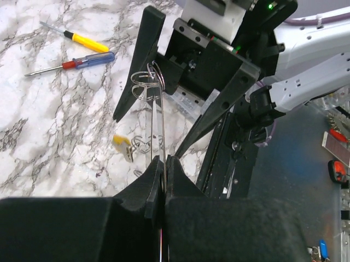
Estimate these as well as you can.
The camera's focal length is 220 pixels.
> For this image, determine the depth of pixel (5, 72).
I'd estimate 41.5 centimetres.
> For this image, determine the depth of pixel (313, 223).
I'd estimate 64.4 centimetres.
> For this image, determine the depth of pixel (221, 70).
I'd estimate 22.9 centimetres.
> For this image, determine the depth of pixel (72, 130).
I'd estimate 43.4 centimetres.
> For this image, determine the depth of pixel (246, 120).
I'd estimate 59.0 centimetres.
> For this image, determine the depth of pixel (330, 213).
I'd estimate 68.8 centimetres.
